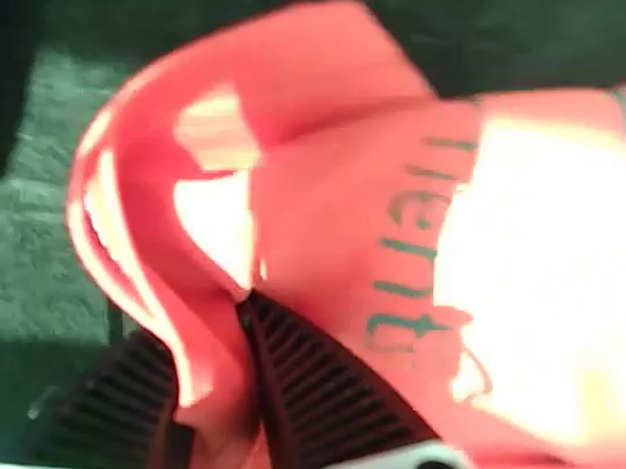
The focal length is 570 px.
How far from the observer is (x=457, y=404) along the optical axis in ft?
0.481

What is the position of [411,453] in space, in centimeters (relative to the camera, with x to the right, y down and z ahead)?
(1.4, 3.1, 8.1)

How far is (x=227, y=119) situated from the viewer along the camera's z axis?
11.5 centimetres

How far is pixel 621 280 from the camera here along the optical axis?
0.461 feet

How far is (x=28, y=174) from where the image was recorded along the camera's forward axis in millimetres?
127

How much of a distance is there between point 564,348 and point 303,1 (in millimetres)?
103

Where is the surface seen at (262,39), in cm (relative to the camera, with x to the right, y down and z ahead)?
(-1.0, -3.8, 11.0)

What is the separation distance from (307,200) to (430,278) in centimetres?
3.5

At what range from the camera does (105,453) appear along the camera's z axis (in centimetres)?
8.1

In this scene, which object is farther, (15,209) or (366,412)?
(15,209)

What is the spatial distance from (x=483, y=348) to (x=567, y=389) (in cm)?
2.5

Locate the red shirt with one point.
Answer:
[392,243]

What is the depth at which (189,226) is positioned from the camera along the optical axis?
0.395 feet

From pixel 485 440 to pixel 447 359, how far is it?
2.6 centimetres

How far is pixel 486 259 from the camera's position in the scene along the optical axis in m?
0.137

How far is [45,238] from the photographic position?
0.136 m

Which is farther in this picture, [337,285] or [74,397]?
[337,285]
